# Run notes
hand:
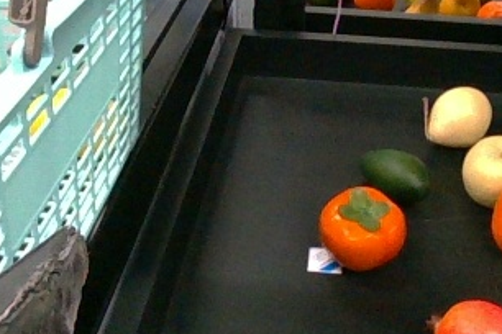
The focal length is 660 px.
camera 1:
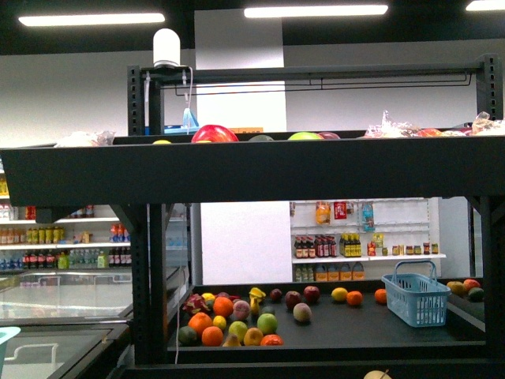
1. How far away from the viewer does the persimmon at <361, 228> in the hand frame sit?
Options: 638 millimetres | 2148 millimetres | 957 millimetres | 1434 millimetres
638 millimetres
